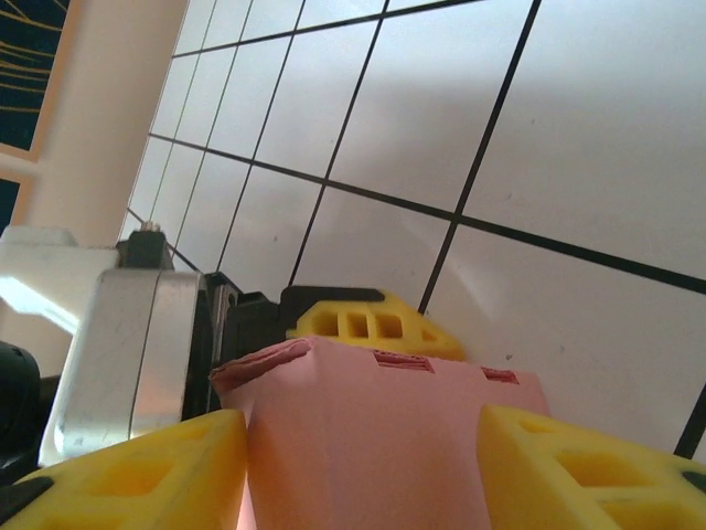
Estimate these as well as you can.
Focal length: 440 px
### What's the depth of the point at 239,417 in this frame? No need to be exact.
9 centimetres.

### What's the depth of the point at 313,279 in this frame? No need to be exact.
25 centimetres.

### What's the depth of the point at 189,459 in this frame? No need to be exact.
7 centimetres.

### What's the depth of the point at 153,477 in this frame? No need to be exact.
7 centimetres.

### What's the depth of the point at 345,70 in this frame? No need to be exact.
27 centimetres.

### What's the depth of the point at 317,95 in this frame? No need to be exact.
28 centimetres.

